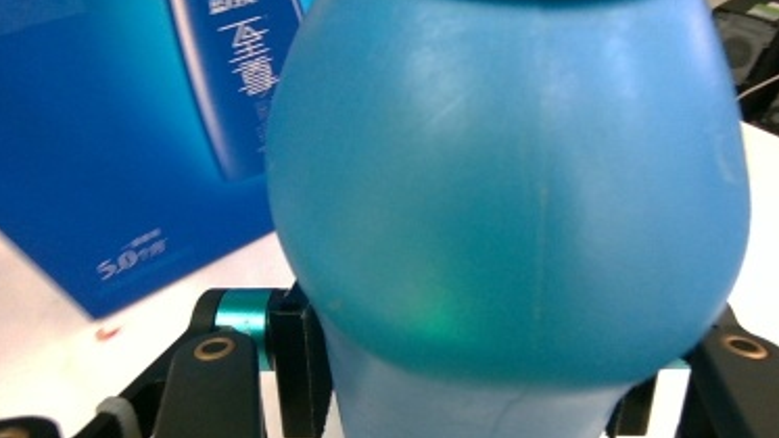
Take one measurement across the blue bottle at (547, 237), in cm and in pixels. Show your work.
Physical span ≈ 6.1 cm
Edge pixels: (280, 237), (746, 237)
Span in pixels = 746 − 280 = 466 px
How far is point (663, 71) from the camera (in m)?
0.05
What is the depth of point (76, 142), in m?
0.18
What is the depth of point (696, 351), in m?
0.07
